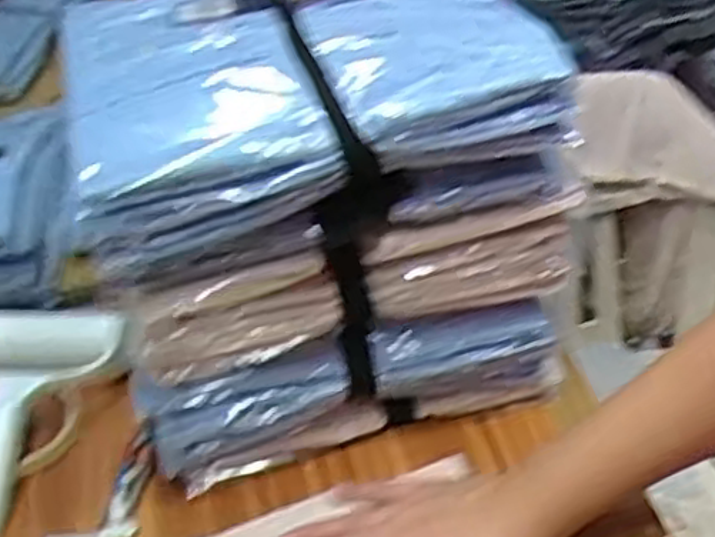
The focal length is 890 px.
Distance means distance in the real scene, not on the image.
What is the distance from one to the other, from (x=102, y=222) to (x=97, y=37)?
0.14 m

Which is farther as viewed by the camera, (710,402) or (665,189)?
(665,189)

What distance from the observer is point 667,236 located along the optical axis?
1.24m

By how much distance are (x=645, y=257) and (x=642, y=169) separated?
7.24 inches

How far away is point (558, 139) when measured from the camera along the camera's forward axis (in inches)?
18.39

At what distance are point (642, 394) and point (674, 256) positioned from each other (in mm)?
861

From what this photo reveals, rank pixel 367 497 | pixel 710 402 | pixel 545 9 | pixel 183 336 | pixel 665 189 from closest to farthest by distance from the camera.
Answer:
pixel 710 402 < pixel 183 336 < pixel 367 497 < pixel 665 189 < pixel 545 9

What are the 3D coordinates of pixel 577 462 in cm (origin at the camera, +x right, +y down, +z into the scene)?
(12.0, 10.5, 47.7)

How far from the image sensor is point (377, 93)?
17.83 inches

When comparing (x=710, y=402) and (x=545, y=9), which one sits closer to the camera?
(x=710, y=402)

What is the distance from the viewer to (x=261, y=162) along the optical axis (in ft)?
1.44

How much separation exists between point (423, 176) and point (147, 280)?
152mm

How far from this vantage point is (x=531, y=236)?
0.51m

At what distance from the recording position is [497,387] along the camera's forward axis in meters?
0.58

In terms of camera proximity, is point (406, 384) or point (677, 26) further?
point (677, 26)

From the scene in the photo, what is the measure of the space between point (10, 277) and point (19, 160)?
0.10 meters

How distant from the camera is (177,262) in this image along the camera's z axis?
457mm

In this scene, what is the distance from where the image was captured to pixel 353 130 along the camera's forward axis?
446mm

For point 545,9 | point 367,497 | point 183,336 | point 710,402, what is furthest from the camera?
point 545,9

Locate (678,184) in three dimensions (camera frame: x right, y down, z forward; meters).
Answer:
(0.416, -0.108, 1.139)

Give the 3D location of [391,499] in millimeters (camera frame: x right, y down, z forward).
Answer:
(20, 138, 526)

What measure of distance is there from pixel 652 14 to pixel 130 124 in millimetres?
1419

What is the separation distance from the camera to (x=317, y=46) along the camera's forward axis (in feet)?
1.57
